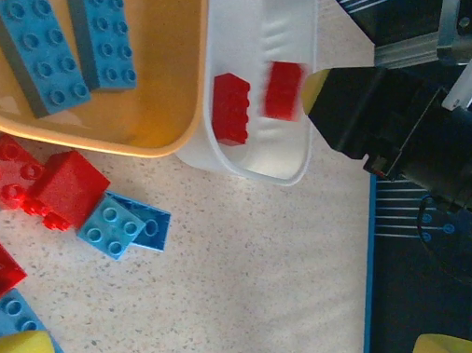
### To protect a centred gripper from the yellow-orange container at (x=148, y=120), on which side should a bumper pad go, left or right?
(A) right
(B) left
B

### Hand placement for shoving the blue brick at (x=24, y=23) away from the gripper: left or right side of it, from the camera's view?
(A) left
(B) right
B

